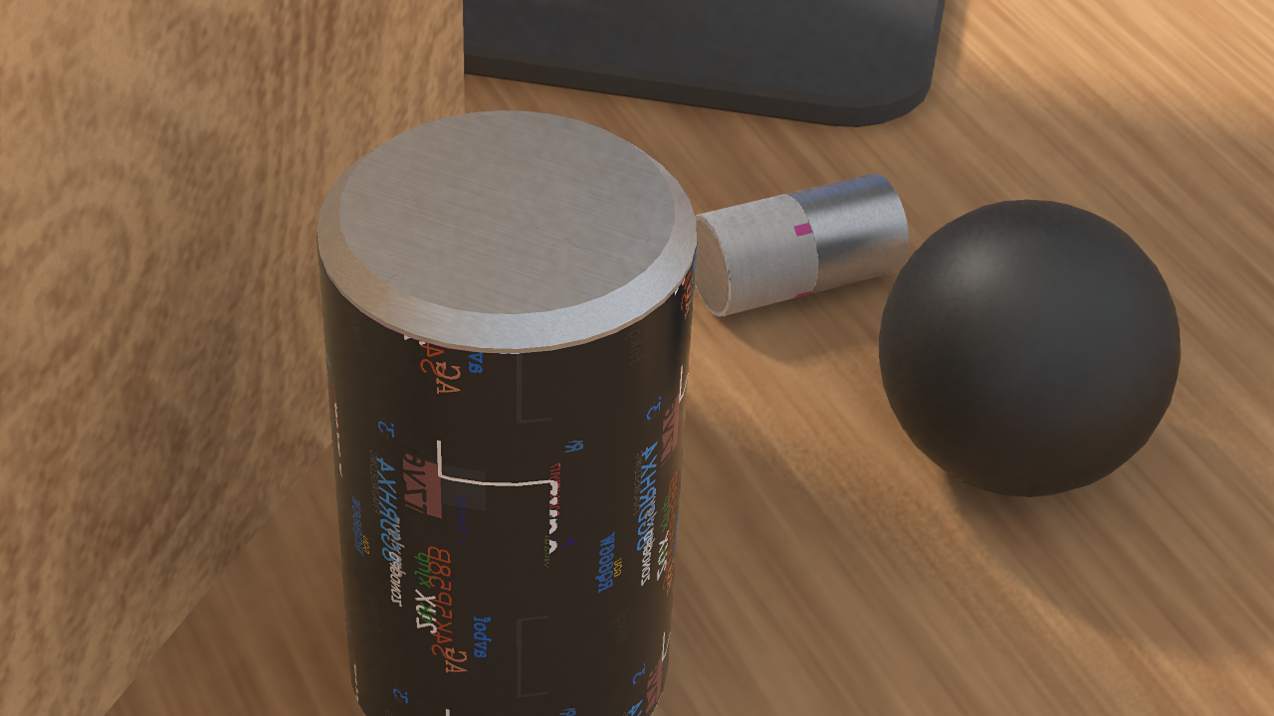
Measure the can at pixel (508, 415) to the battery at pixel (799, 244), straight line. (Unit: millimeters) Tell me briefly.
Roughly 185 millimetres.
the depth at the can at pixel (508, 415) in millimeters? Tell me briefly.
Looks like 365 millimetres.
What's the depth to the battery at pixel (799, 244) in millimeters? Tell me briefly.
536 millimetres or so.
